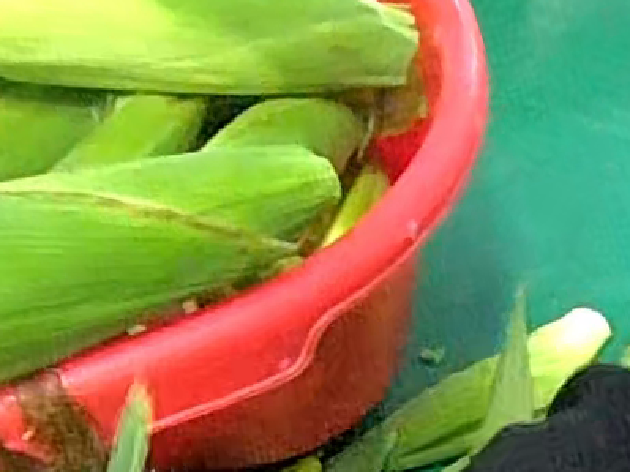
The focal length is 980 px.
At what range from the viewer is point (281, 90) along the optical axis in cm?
45.3

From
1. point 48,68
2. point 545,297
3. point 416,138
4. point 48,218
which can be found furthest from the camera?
point 545,297

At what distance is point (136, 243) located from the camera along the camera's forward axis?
0.309m

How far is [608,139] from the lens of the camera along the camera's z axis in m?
0.788

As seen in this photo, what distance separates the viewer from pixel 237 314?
0.344 meters

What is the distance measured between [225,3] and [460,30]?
108 millimetres

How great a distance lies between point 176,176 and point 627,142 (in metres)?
0.557

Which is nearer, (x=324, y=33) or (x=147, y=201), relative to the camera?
(x=147, y=201)

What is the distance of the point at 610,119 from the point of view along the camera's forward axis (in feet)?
2.620

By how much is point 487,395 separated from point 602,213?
26.9 centimetres

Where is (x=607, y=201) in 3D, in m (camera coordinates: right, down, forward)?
(0.230, -0.027, 0.772)

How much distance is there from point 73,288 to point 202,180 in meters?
0.055

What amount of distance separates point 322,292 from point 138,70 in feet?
0.477

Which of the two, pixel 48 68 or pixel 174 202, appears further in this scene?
pixel 48 68

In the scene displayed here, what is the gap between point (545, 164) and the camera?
768 mm

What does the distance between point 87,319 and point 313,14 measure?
0.619 feet

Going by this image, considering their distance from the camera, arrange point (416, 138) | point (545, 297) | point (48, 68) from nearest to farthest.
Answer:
point (48, 68), point (416, 138), point (545, 297)

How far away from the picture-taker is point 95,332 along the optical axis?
1.044 ft

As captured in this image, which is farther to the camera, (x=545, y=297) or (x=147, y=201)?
(x=545, y=297)

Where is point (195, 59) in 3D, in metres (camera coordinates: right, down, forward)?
(-0.052, -0.077, 0.431)

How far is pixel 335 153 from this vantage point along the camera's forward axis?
48.9 centimetres

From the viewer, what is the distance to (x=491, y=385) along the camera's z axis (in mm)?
556

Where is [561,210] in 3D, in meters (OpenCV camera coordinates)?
(0.190, -0.019, 0.758)
